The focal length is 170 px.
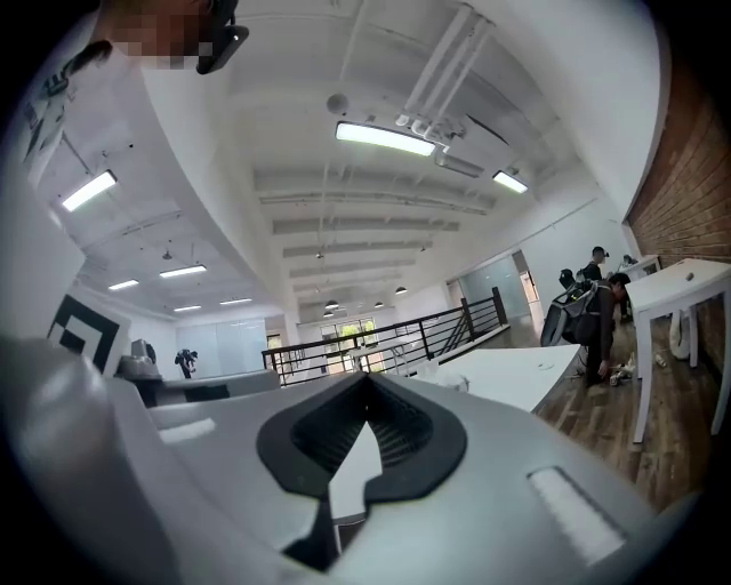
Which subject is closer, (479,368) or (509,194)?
(479,368)

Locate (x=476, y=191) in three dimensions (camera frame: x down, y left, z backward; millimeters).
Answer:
(-2273, -2524, -3381)

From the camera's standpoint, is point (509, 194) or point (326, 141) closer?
point (326, 141)

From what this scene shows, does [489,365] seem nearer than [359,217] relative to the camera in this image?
Yes

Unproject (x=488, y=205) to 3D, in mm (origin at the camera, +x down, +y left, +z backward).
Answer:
(-2220, -3184, -3848)

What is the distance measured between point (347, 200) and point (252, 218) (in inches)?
61.93

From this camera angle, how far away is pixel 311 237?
4.116 metres

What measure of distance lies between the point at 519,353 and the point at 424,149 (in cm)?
213.0

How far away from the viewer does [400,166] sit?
2483 millimetres

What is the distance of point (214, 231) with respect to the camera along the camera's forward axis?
3.903 feet

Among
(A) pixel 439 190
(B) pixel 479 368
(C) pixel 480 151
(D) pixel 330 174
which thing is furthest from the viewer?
(A) pixel 439 190

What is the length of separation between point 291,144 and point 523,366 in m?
2.902

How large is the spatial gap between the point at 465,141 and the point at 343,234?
3.451 meters

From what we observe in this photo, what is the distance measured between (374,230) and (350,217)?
70.2 cm

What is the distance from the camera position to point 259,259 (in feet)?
8.225

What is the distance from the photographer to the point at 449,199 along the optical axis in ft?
10.838

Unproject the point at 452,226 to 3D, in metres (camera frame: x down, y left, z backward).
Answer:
(-1.883, -2.569, -4.886)

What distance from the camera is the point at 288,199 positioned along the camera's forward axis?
7.976ft

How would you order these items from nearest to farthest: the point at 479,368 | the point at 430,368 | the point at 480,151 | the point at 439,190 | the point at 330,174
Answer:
the point at 430,368 → the point at 479,368 → the point at 480,151 → the point at 330,174 → the point at 439,190

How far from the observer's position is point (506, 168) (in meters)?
2.043

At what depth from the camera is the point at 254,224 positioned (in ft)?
7.366

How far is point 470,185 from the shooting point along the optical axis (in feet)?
10.390

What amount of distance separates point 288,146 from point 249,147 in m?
0.503
